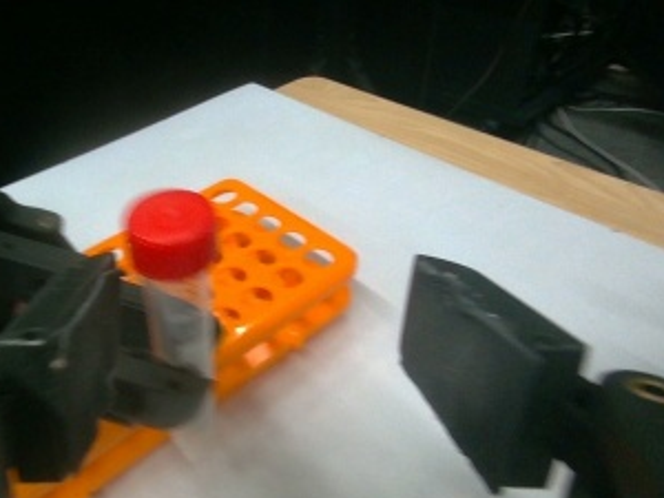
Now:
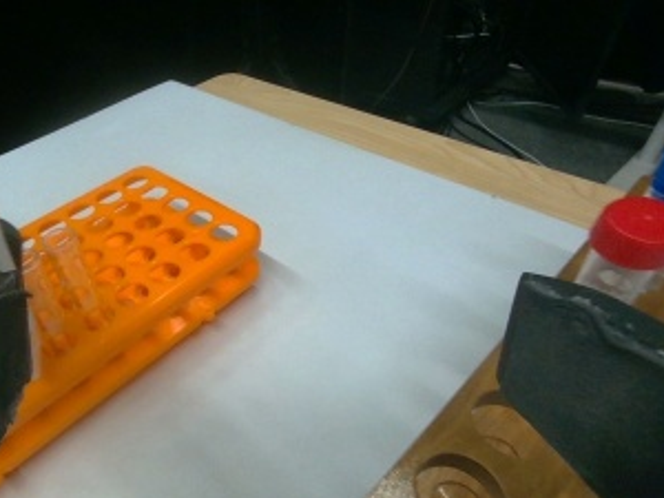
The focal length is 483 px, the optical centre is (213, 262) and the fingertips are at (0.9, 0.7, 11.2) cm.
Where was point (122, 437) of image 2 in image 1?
[205, 465]
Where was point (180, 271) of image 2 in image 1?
[272, 296]
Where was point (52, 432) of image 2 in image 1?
[137, 455]
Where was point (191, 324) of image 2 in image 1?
[279, 351]
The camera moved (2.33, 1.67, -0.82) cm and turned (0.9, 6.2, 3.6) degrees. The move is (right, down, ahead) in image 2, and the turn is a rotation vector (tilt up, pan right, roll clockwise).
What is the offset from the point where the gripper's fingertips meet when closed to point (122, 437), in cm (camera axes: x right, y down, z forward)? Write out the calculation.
Match in image 1: (205, 465)
Lens distortion: small
Without the rotation = (205, 465) rotated by (-0.9, -6.2, -3.6) degrees = (165, 477)
Parallax in x = 165 - 122 = 43 px
Pixels from centre = 165 - 213 = -48 px
Depth = (focal length * move right - pixels from centre * move ahead) / parallax = (483 * 2.33 - (-48) * (-0.82)) / 43 = (1125.39 - 39.36) / 43 = 1086.03 / 43 = 25.3 cm
Right of the camera = (x - centre x) * depth / focal length = (122 - 213) * 25.3 / 483 = -4.8 cm
Down from the camera = (y - centre y) * depth / focal length = (437 - 262) * 25.3 / 483 = 9.2 cm
From the fingertips = (right, down, depth) - fingertips = (-4.8, 9.2, 25.3) - (0.9, 0.7, 11.2) = (-5.7, 8.5, 14.1) cm
Would the fingertips close on that exact spot? no
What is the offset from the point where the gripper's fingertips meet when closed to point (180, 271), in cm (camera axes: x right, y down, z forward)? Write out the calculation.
Match in image 1: (272, 296)
Lens distortion: small
Without the rotation = (272, 296) rotated by (-0.9, -6.2, -3.6) degrees = (222, 301)
Parallax in x = 222 - 180 = 42 px
Pixels from centre = 222 - 213 = 9 px
Depth = (focal length * move right - pixels from centre * move ahead) / parallax = (483 * 2.33 - 9 * (-0.82)) / 42 = (1125.39 - (-7.38)) / 42 = 1132.77 / 42 = 27.0 cm
Right of the camera = (x - centre x) * depth / focal length = (180 - 213) * 27.0 / 483 = -1.8 cm
Down from the camera = (y - centre y) * depth / focal length = (271 - 262) * 27.0 / 483 = 0.5 cm
From the fingertips = (right, down, depth) - fingertips = (-1.8, 0.5, 27.0) - (0.9, 0.7, 11.2) = (-2.7, -0.2, 15.8) cm
Would the fingertips close on that exact spot? no
